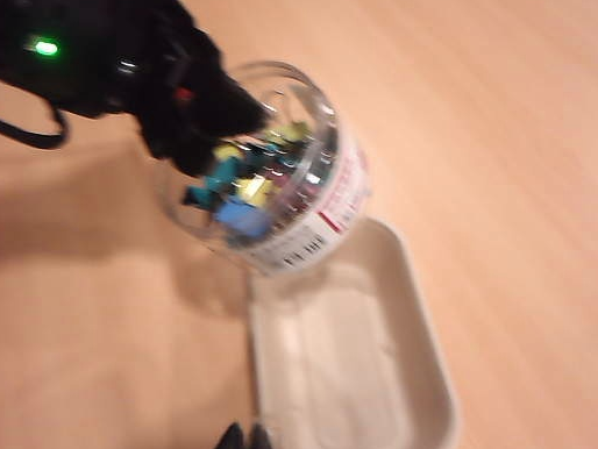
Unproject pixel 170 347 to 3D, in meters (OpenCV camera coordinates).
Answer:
(-0.093, 0.089, 0.382)

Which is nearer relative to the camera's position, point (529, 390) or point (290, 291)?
point (529, 390)

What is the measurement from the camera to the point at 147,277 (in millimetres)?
417

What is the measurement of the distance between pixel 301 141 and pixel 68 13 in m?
0.12

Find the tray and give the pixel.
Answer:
(353,371)

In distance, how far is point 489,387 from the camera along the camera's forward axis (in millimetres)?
362

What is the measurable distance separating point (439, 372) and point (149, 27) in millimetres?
254

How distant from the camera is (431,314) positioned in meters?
0.40

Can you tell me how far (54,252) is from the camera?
434 millimetres

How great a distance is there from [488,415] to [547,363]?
0.196 ft

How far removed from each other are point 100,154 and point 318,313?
26.2cm

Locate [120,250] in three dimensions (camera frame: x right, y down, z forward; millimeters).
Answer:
(-147, 22, 433)

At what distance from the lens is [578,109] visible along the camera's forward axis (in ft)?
1.70

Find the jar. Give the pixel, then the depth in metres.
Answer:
[277, 191], 0.266 metres

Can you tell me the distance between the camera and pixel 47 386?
0.37 m

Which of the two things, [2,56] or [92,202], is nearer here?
[2,56]

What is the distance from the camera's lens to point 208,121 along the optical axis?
254 mm

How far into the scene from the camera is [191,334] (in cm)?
38.8

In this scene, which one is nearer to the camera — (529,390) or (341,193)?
(341,193)
